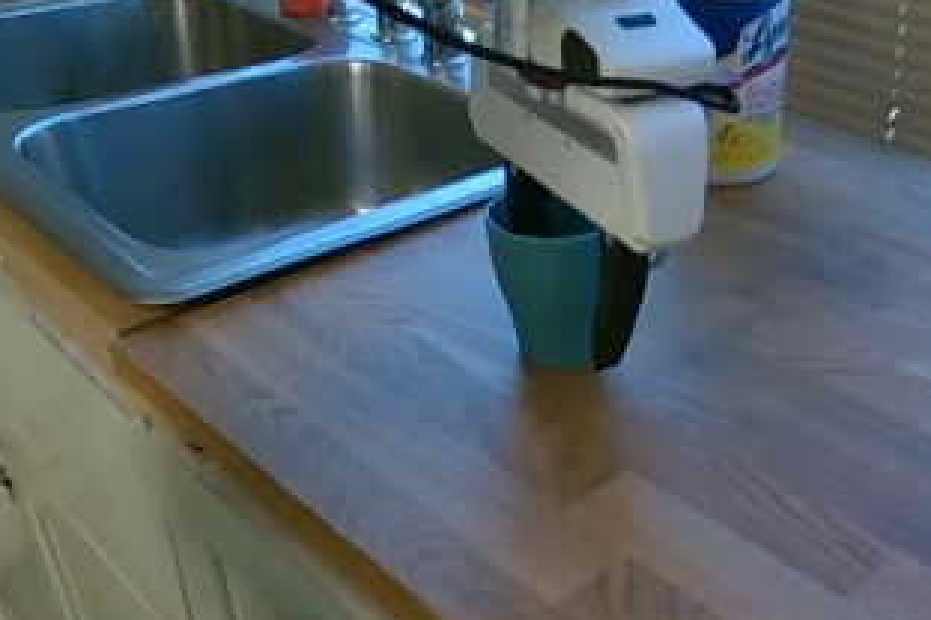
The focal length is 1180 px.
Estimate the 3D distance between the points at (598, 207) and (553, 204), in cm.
10.5
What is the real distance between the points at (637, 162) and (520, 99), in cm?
13.1
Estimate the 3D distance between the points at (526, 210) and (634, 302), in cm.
9.9
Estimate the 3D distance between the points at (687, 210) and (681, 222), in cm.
0.7
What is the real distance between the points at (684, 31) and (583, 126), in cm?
7.4
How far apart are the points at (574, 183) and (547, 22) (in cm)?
9.1
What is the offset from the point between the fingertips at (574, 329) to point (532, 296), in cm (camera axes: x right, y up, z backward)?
-2.7, 2.1, -2.3
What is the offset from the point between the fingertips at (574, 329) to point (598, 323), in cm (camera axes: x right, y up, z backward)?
1.6, 0.2, 5.3
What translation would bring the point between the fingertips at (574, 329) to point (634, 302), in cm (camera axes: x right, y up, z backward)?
3.6, 1.4, 5.8
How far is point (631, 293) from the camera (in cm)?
64.8
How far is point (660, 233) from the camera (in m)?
0.581
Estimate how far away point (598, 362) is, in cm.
67.1
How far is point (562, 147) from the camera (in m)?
0.630
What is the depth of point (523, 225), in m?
0.711
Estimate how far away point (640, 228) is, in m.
0.578
